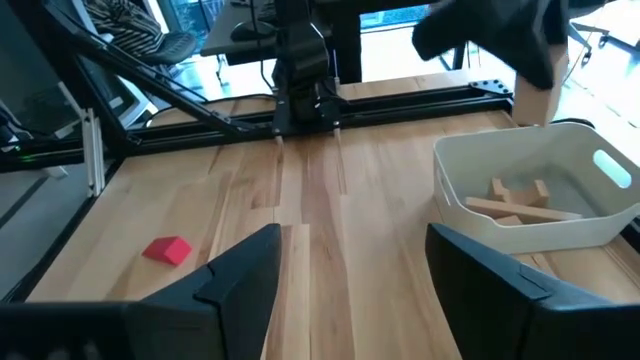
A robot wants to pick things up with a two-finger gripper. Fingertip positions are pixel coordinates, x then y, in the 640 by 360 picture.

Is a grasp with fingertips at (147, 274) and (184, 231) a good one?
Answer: Yes

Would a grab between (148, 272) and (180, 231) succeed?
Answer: Yes

